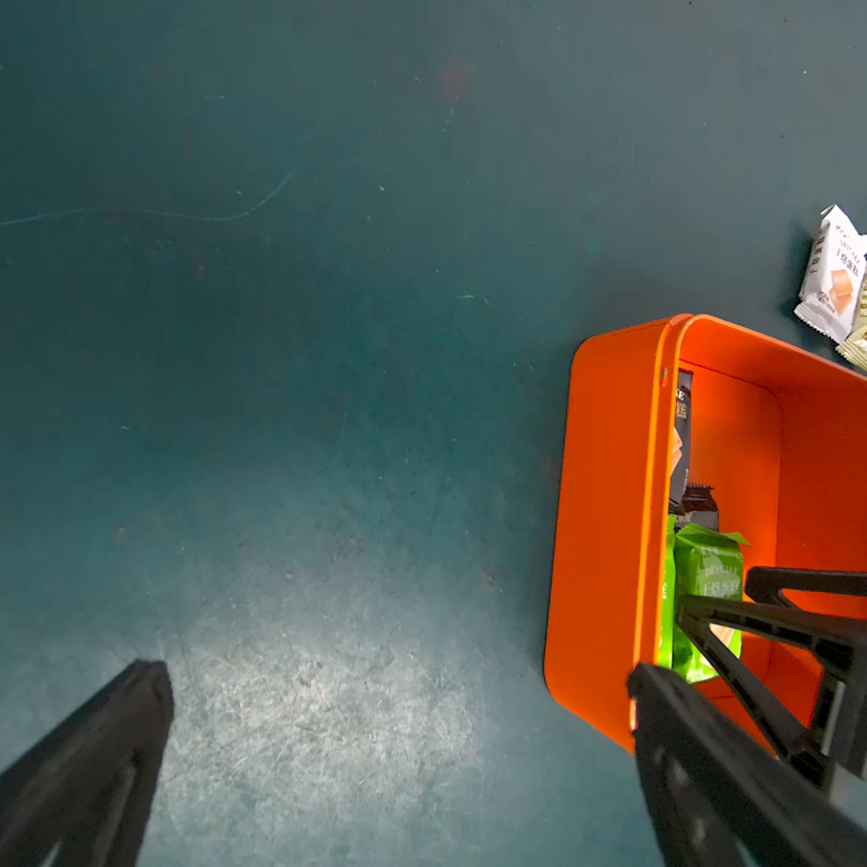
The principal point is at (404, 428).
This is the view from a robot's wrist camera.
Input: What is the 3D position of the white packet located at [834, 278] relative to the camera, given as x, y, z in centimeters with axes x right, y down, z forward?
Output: [29.4, -9.2, 33.0]
